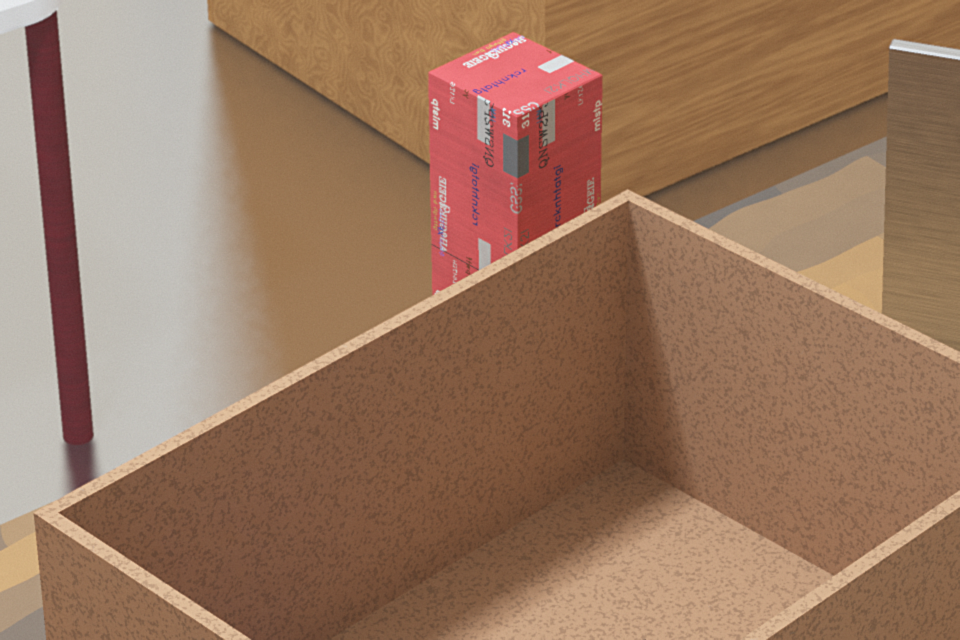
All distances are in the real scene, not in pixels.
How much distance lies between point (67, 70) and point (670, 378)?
188.7 centimetres

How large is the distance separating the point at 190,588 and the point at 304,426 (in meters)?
0.10

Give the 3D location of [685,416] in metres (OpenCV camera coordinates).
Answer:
(0.110, 0.052, 1.792)

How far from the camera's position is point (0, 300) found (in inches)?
125.70

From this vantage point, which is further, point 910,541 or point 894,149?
point 894,149

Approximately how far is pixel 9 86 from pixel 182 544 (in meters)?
2.01

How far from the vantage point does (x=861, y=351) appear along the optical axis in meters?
1.67

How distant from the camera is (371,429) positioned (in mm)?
1672

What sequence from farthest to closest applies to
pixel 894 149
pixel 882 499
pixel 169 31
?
pixel 169 31, pixel 894 149, pixel 882 499

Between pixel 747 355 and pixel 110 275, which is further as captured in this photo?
pixel 110 275

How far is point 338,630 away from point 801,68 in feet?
5.86

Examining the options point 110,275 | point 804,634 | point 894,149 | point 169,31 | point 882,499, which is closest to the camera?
point 804,634

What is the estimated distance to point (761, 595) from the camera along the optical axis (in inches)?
68.62

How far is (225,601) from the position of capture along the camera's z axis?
1642mm

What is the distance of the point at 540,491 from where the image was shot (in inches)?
70.89

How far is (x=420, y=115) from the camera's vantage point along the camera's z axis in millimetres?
3375

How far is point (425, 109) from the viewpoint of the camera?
132.42 inches

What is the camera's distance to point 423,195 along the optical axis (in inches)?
131.86

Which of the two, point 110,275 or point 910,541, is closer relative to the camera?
point 910,541

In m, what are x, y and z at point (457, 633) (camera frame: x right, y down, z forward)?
(-0.012, 0.161, 1.719)

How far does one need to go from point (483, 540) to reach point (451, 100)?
23.8 centimetres

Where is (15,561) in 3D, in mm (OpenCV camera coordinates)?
(-247, 129, 1777)

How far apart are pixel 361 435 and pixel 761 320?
21.7cm
